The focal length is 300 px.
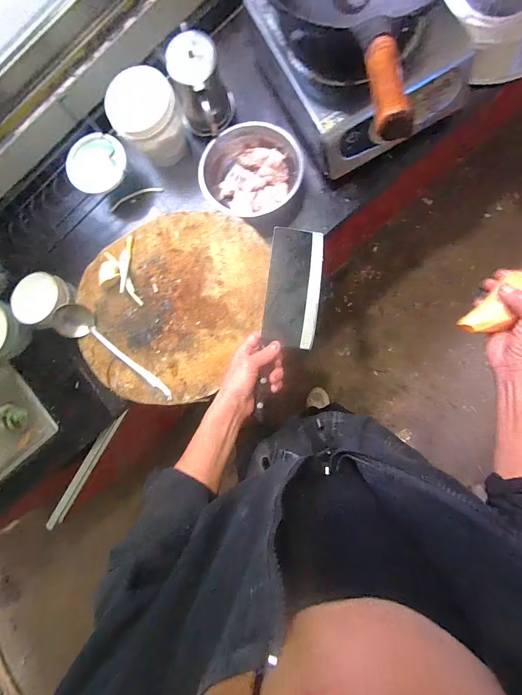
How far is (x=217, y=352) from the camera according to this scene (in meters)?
0.577

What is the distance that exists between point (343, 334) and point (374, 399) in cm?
31.2

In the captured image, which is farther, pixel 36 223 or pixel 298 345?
pixel 36 223

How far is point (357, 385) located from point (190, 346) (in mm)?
938

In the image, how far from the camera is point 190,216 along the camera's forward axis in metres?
0.590

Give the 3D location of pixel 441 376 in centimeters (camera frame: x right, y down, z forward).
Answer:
(75.4, 12.3, 125.4)

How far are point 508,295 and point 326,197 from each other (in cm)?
40.3

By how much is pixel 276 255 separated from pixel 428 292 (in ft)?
3.566

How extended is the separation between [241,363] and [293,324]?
0.103m

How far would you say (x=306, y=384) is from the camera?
1.394m

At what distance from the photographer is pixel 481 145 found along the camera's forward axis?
3.673ft

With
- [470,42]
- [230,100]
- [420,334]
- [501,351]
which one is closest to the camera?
[501,351]

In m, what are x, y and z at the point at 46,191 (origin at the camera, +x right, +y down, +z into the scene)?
(-0.456, -0.332, 0.638)

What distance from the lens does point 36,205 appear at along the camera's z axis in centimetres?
65.0

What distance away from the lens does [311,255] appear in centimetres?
46.5

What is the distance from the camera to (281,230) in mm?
463

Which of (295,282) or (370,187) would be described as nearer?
(295,282)

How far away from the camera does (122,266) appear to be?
23.31 inches

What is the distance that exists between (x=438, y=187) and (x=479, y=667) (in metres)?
1.463

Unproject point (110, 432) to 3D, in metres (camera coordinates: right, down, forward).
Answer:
(-0.375, 0.212, 0.748)

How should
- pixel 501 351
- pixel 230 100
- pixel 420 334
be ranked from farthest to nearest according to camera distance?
pixel 420 334
pixel 230 100
pixel 501 351

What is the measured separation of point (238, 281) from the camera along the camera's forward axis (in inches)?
22.60

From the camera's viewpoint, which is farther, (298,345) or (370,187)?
(370,187)
